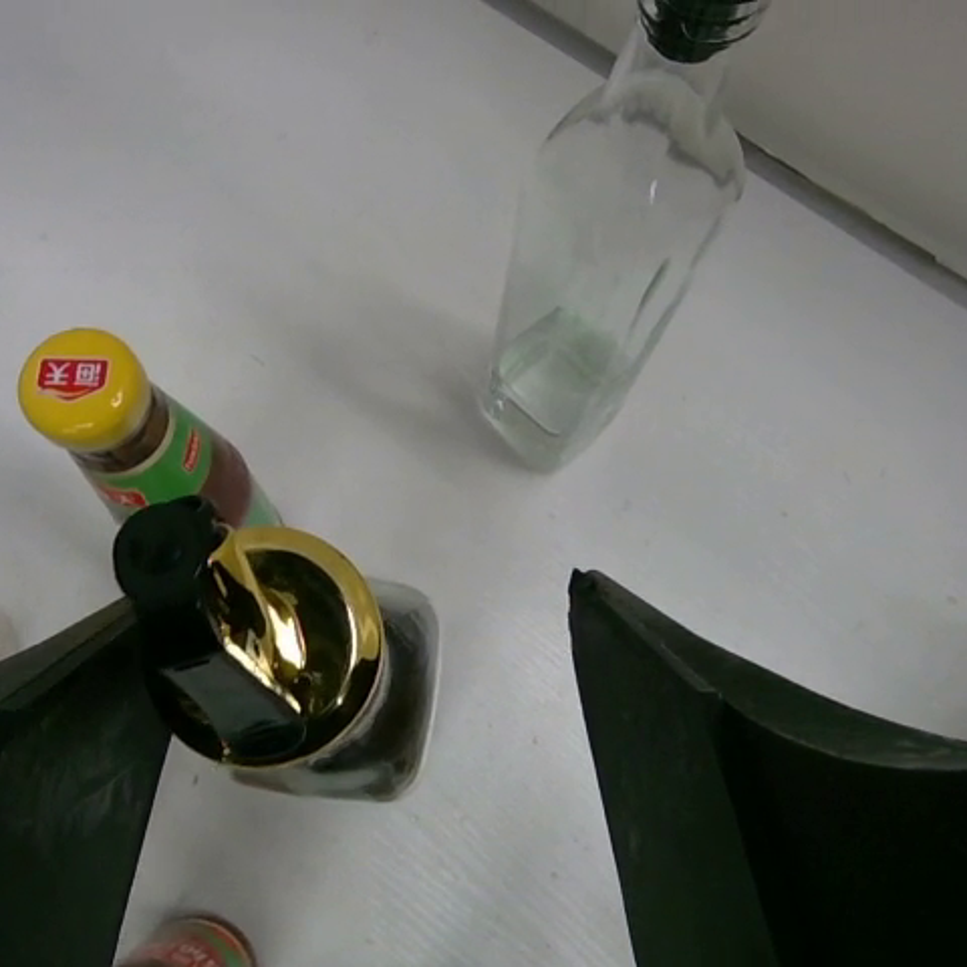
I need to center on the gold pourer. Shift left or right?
left
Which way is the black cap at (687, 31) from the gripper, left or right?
right
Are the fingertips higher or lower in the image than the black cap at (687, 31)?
lower
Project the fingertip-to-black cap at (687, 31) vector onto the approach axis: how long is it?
approx. 11.2 cm
